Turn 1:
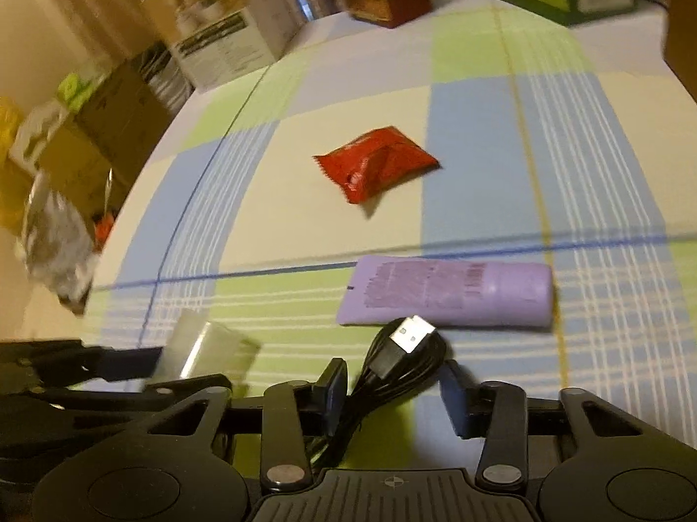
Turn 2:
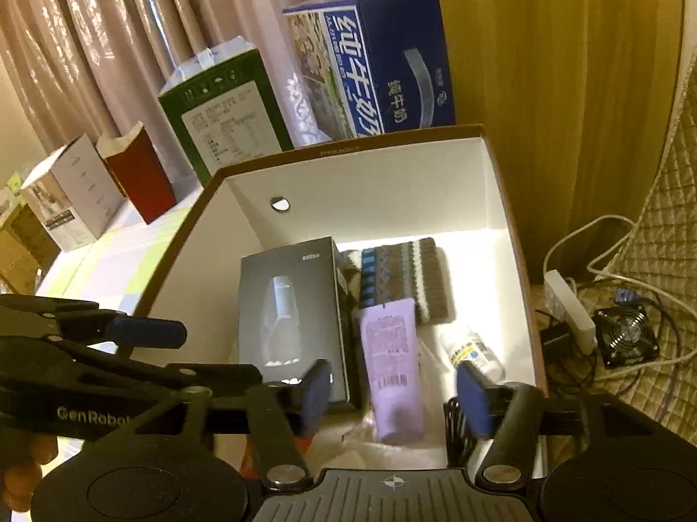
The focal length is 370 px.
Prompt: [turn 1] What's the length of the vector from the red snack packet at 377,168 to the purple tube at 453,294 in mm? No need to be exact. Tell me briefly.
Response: 98 millimeters

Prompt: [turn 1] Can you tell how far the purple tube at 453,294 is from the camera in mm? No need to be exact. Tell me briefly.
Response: Estimated at 164 millimeters.

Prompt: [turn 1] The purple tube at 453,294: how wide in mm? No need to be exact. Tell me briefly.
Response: Somewhere near 32 millimeters.

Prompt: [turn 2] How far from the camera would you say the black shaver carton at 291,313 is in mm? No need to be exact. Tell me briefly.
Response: It's roughly 252 millimeters from the lens.

